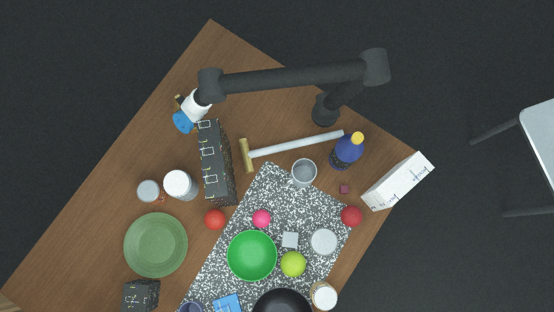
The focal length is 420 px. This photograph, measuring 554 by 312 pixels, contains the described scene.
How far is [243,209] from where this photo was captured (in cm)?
133.0

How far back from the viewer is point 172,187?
3.919ft

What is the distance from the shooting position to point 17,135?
213.1cm

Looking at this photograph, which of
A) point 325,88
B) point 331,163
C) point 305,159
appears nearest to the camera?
point 305,159

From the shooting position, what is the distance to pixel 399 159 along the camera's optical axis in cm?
136.3

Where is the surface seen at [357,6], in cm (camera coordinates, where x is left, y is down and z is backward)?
(-43.2, -80.0, -226.9)

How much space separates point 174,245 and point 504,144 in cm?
170.5

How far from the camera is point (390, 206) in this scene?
112.9 centimetres

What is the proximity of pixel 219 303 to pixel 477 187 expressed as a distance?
1455mm

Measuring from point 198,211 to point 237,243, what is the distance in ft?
0.534

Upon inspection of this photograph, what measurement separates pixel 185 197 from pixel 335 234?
1.516ft

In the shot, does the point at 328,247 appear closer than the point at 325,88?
Yes

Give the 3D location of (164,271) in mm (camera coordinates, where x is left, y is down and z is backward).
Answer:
(339, 348, -1279)

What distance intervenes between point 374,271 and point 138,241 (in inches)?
45.93

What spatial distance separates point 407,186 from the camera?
1.135 meters

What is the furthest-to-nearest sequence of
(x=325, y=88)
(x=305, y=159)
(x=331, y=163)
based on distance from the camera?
1. (x=325, y=88)
2. (x=331, y=163)
3. (x=305, y=159)

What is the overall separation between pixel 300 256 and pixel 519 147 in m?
1.485

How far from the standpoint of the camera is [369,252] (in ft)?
6.646

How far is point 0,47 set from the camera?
2221 millimetres

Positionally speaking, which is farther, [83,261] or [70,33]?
[70,33]

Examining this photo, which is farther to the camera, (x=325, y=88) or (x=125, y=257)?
(x=325, y=88)

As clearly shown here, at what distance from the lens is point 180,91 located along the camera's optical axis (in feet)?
4.610

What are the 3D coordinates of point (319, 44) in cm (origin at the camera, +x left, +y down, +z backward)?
(-22.6, -58.4, -222.7)
